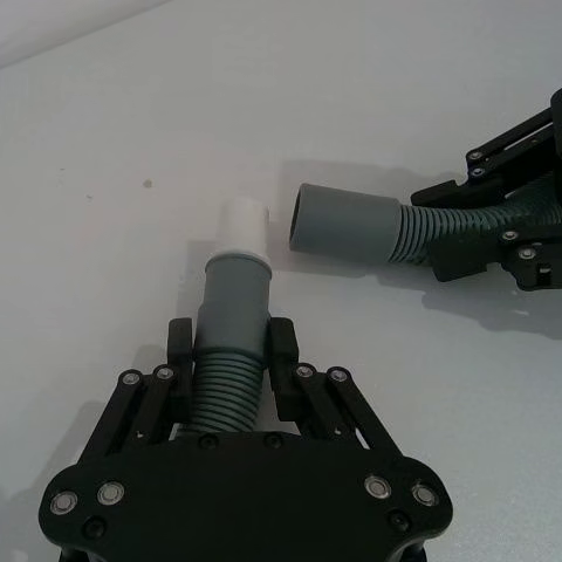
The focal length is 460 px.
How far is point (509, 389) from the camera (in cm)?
16.4
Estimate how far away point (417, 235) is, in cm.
16.3
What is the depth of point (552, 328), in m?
0.18
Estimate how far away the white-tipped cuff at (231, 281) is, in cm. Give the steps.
True size ≈ 2.2 cm
Opposite edges: (206, 279), (269, 286)
Apparent size = √((269 − 206)² + (286 − 279)²) = 63 px
Distance from the camera = focal length × true size ÷ apparent size = 460 × 2.2 ÷ 63 = 16.1 cm
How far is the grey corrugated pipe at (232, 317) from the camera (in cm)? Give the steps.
True size ≈ 2.3 cm
Opposite edges: (198, 313), (266, 322)
Apparent size = √((266 − 198)² + (322 − 313)²) = 69 px
Distance from the camera = focal length × true size ÷ apparent size = 460 × 2.3 ÷ 69 = 15.3 cm
